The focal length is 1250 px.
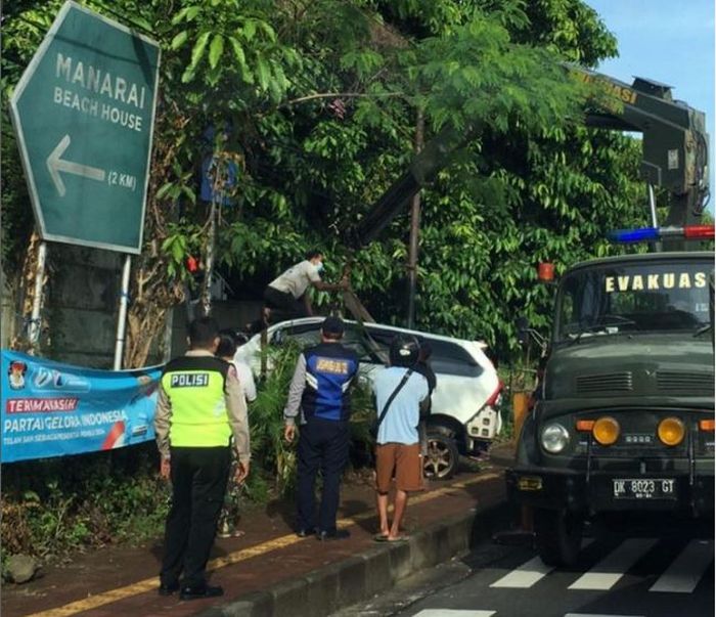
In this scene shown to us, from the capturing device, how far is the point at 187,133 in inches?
407

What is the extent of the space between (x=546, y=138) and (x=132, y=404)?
417 inches

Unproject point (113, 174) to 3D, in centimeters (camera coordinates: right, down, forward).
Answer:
(-183, -100, 938)

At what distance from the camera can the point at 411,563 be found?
9.86 meters

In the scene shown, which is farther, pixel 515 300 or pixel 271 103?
pixel 515 300

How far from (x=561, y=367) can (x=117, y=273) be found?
3.75m

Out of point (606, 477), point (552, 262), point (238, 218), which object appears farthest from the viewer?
point (552, 262)

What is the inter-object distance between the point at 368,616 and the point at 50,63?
4314mm

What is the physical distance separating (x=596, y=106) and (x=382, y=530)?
5.76 meters

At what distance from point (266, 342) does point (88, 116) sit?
3.82 metres

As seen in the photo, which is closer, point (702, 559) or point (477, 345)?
point (702, 559)

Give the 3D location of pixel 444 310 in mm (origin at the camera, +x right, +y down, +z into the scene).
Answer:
(1242, 29, 18031)

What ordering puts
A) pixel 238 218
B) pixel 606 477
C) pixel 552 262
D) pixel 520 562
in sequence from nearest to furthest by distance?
pixel 606 477 → pixel 520 562 → pixel 238 218 → pixel 552 262

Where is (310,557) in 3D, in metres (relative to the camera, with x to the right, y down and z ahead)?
(-0.35, 1.80, 9.10)

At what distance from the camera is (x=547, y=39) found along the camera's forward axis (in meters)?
19.2

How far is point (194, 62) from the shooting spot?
9.41 meters

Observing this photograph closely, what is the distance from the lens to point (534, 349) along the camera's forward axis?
19.8m

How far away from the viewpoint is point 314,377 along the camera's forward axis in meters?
9.90

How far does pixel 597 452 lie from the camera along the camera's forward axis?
8.95 metres

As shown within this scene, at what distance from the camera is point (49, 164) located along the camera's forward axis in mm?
8586

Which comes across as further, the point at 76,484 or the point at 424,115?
the point at 424,115

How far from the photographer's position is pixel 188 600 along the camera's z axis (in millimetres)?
7629

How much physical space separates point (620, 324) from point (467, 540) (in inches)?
95.4
